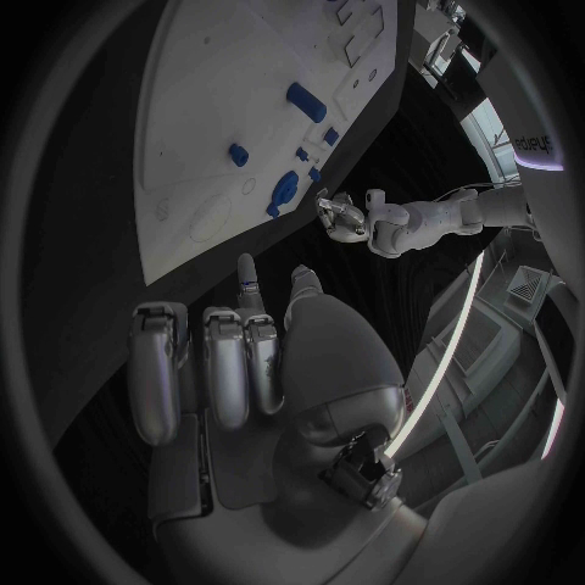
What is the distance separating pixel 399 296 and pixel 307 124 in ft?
3.740

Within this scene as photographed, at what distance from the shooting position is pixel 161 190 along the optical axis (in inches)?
3.96

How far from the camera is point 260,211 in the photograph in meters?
0.279

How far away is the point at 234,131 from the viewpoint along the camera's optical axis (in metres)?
0.105

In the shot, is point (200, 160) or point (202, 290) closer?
point (200, 160)

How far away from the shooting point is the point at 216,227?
8.05 inches

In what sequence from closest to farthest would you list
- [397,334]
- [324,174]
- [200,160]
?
[200,160] → [324,174] → [397,334]

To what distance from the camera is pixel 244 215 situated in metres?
0.244

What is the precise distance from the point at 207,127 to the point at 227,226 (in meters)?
0.147

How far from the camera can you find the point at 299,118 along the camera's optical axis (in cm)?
16.5

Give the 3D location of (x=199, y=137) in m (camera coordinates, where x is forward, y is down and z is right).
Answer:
(0.085, -0.088, -0.064)

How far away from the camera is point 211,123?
0.085 metres

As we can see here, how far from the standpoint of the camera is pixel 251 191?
0.705 ft

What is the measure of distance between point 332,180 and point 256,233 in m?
0.365

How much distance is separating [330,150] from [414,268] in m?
1.230

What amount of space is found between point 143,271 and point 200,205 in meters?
0.088

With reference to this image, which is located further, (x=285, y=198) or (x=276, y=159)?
(x=285, y=198)

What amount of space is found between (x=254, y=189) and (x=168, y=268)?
5.71 inches

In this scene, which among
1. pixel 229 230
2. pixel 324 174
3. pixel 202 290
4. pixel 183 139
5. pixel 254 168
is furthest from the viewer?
pixel 324 174

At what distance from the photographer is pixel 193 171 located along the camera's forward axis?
102mm

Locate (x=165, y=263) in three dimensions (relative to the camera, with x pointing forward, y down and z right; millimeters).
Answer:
(161, -27, -148)

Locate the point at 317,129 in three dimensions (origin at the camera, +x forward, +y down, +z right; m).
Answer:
(0.202, -0.200, 0.043)

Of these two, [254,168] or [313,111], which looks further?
[254,168]
